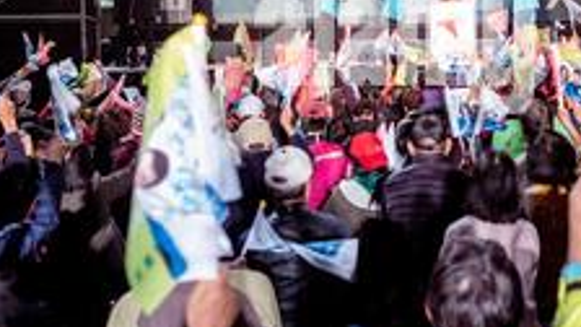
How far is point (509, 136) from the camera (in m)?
5.848
